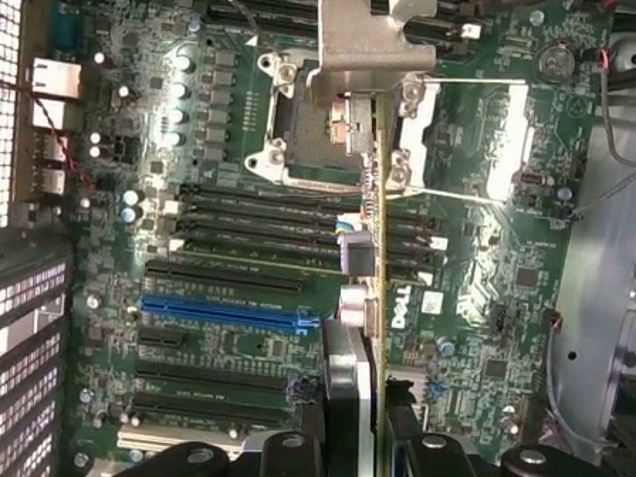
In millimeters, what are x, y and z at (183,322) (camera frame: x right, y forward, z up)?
(-79, 329, -50)

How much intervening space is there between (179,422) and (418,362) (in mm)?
148

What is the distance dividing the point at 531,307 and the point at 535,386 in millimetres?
51

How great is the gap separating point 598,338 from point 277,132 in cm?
24.0

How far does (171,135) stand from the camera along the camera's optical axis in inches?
12.25

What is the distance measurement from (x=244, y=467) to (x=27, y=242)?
24.1 centimetres

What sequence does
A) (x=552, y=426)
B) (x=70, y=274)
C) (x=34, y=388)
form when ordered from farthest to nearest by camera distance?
(x=552, y=426)
(x=70, y=274)
(x=34, y=388)

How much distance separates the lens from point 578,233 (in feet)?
1.098

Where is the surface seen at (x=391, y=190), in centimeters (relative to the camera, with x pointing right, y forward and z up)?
(4.2, 31.9, 2.7)

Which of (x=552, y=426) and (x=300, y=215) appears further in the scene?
(x=552, y=426)

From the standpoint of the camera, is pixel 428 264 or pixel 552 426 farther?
pixel 552 426

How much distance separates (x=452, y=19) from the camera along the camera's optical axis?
0.999ft

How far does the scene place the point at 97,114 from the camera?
31.0 centimetres

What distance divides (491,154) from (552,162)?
0.037 m

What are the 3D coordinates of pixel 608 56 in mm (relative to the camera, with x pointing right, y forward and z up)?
(157, 299, 99)

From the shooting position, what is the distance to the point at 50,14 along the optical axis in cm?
29.1

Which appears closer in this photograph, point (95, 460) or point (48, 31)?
point (48, 31)

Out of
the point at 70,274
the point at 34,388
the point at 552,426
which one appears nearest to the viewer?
the point at 34,388

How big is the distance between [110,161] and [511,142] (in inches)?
8.47

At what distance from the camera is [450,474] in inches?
3.68

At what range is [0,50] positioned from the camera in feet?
0.837

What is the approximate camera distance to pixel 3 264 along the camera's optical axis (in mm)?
255

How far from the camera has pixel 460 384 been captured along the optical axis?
0.339 meters
